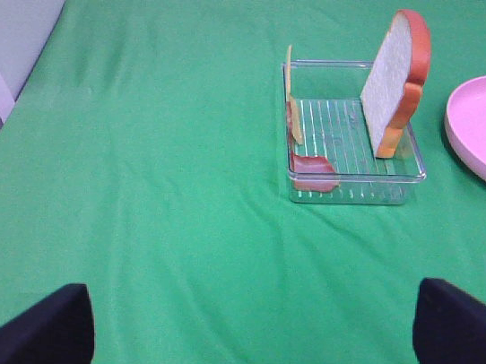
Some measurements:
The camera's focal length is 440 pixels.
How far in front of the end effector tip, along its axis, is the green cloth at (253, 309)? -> around 0.223 meters
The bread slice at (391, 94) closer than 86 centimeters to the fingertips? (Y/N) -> Y
